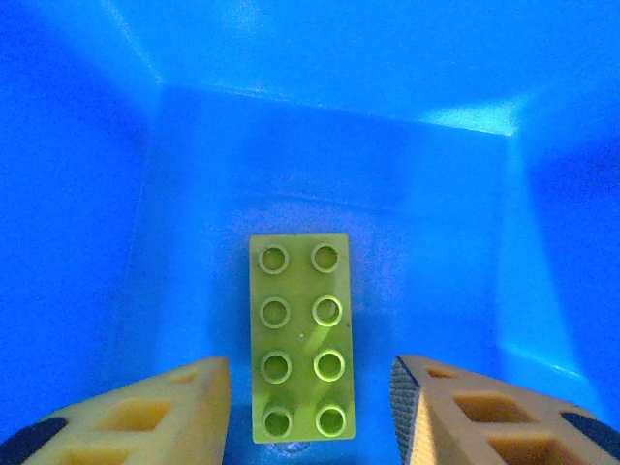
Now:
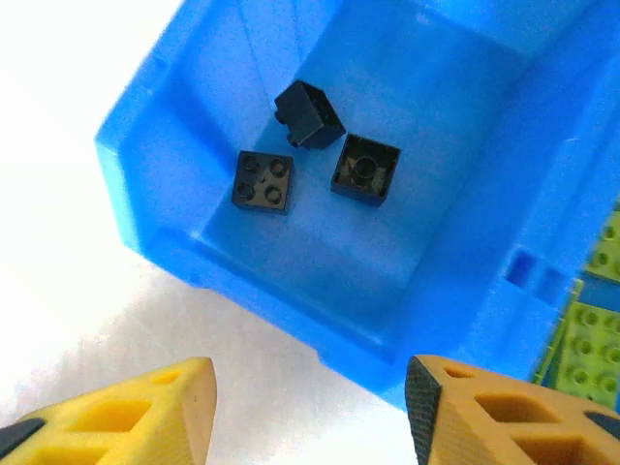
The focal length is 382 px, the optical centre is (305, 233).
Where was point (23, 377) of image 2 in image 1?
out of view
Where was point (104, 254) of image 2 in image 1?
out of view
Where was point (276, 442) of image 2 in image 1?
out of view
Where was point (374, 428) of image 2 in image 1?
out of view
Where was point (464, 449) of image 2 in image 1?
on the gripper
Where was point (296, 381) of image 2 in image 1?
out of view
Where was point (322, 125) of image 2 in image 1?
out of view
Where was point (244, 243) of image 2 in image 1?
out of view
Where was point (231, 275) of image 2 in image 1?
out of view
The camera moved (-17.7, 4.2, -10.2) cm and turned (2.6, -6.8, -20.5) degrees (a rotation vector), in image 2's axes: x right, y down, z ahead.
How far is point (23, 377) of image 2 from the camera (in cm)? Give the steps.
Match in image 1: out of view, so can't triangulate
Depth ≈ 23.1 cm
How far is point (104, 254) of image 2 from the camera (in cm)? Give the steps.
Match in image 1: out of view, so can't triangulate
Depth ≈ 23.9 cm
